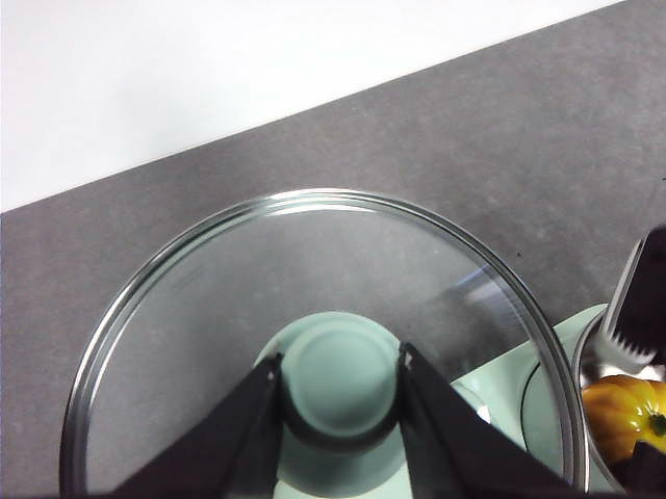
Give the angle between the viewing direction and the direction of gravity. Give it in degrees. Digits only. 31
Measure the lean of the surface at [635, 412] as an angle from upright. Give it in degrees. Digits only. 79
